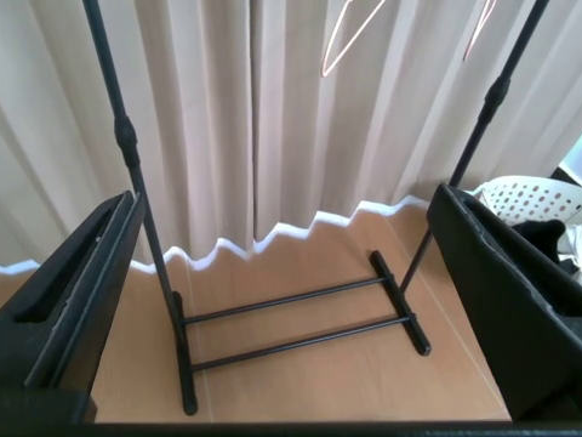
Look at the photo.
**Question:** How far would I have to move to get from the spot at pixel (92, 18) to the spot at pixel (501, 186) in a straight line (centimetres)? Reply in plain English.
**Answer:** Roughly 136 cm.

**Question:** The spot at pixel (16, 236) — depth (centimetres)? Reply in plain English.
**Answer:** 118 cm.

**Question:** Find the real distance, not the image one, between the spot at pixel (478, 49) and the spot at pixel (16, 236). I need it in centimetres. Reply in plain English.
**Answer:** Best guess: 153 cm.

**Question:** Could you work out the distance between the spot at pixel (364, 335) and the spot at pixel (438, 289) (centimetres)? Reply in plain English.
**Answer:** Looks like 34 cm.

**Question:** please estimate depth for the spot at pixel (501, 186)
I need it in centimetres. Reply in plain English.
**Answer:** Estimated at 142 cm.

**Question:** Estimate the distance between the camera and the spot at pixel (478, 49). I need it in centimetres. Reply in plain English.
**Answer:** Roughly 122 cm from the viewpoint.

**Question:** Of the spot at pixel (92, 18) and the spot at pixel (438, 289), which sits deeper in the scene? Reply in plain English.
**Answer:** It's the spot at pixel (438, 289).

